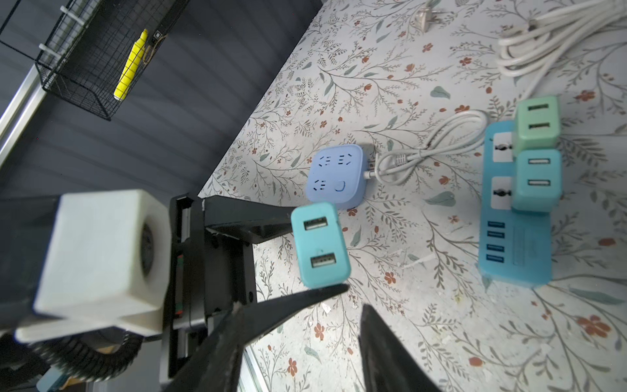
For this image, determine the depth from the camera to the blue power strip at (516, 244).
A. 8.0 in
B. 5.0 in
A.
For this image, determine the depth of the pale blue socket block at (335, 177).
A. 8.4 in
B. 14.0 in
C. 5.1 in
B.
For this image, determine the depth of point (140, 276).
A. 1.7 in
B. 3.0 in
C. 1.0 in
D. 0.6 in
B.
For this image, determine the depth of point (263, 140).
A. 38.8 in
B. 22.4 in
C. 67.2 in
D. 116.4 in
B.
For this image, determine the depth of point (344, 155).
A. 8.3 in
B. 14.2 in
B.
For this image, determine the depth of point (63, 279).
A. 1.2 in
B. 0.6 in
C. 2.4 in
C.
